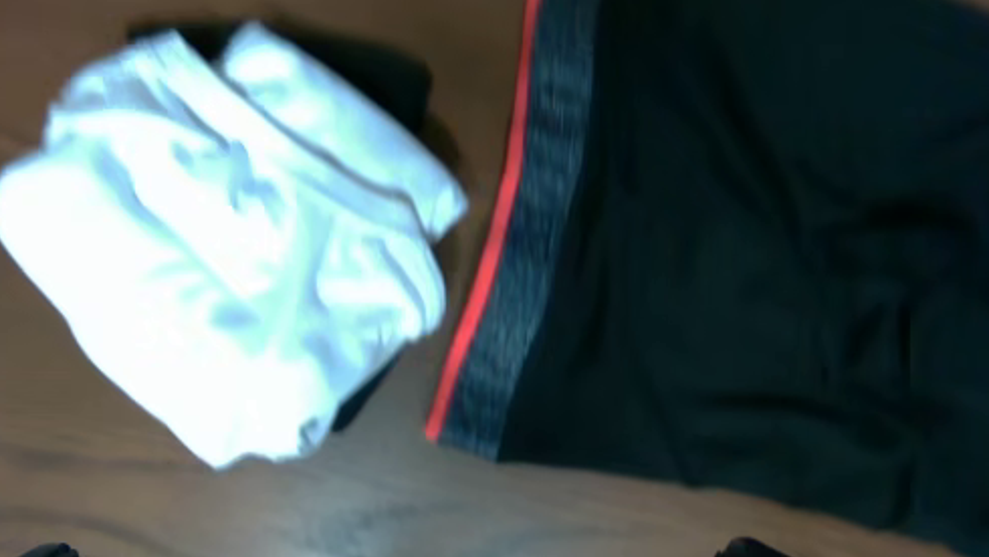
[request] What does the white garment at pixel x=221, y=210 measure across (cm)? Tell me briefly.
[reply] Just about 22.1 centimetres.
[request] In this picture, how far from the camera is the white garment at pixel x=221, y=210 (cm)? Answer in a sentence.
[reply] It's roughly 33.5 centimetres from the lens.
